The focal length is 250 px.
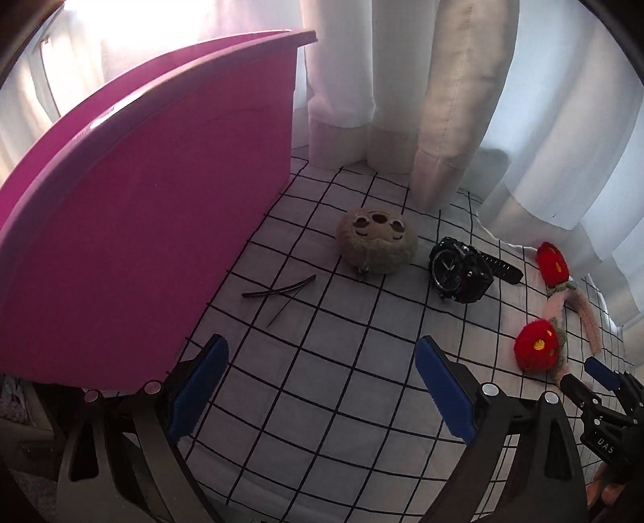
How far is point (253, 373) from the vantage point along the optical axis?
185 millimetres

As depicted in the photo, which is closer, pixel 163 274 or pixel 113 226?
pixel 113 226

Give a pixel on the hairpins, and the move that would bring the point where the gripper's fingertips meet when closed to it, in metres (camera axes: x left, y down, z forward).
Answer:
(281, 290), offset (0.037, -0.015, 0.091)

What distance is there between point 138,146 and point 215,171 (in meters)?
0.075

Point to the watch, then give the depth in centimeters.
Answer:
(462, 274), 18.8 centimeters

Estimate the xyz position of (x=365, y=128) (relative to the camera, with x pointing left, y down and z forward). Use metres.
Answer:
(-0.055, -0.175, 0.273)

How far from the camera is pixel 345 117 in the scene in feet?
0.821

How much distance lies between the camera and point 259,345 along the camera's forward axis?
0.197 m

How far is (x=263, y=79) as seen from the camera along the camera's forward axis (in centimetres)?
13.8

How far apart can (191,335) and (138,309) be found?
0.269 feet

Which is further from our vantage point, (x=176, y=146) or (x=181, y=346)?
(x=181, y=346)

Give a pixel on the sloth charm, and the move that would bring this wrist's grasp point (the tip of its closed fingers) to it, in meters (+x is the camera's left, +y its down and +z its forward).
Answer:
(376, 241), offset (-0.047, -0.058, 0.076)

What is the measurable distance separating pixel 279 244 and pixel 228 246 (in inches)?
2.15

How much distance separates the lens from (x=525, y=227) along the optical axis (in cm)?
22.5

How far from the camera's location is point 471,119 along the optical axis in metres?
0.171

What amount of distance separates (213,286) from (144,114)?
6.86 inches

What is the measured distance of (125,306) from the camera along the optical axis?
0.109m

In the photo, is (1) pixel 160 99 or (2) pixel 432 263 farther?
(2) pixel 432 263

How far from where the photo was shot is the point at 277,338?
202 millimetres

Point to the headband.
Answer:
(554, 307)

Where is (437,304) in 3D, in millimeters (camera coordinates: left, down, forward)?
(-113, 36, 222)

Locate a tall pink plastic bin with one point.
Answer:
(141, 200)
